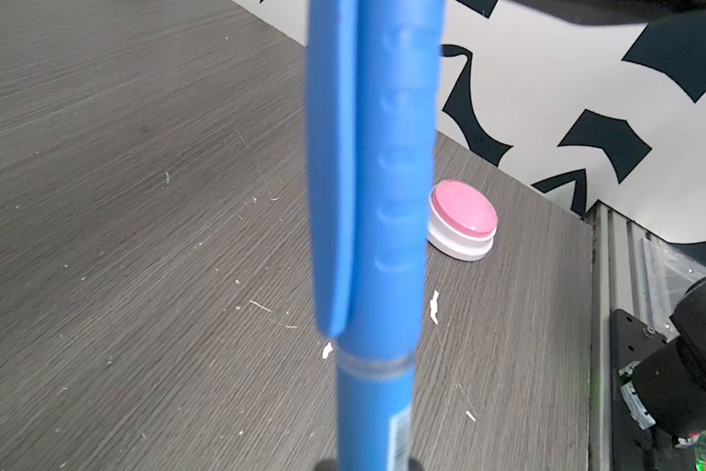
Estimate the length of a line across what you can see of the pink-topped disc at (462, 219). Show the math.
True span ≈ 7.8 cm
Endpoints: (453, 257), (471, 185)
Apparent span = √((471 − 453)² + (257 − 185)²) = 74 px
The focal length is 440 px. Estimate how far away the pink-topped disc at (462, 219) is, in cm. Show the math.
Distance from the camera = focal length × true span ÷ apparent span = 440 × 7.8 ÷ 74 = 46.4 cm
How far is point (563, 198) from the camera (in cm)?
65.0
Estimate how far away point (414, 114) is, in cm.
5.0
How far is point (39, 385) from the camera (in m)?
0.238
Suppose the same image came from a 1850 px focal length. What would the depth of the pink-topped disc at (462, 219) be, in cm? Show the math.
Distance from the camera = focal length × true span ÷ apparent span = 1850 × 7.8 ÷ 74 = 195.0 cm
